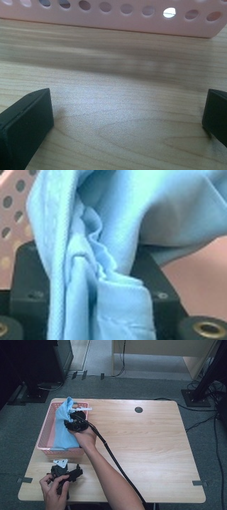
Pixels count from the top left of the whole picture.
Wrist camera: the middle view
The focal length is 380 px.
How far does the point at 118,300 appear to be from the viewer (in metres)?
0.077

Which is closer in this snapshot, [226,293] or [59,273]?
[59,273]

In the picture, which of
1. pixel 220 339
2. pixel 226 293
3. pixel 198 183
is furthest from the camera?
pixel 226 293

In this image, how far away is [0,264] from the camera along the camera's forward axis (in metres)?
0.251

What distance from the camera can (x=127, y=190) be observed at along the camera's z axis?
9.3cm

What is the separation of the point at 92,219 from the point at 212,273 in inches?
6.74

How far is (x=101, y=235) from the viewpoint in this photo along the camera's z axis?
9.3 centimetres

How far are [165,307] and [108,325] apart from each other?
1.5 cm

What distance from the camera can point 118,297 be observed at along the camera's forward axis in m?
0.078

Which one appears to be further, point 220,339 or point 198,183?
point 198,183

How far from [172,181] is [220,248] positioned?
0.173 metres

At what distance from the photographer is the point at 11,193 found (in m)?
0.239

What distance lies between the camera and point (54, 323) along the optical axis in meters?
0.078

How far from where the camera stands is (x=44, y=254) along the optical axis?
9.1 centimetres

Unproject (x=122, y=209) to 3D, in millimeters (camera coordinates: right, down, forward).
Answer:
(2, -11, 92)

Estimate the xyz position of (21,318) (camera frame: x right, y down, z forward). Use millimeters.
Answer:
(-20, 14, 79)

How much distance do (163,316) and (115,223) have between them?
0.080 ft
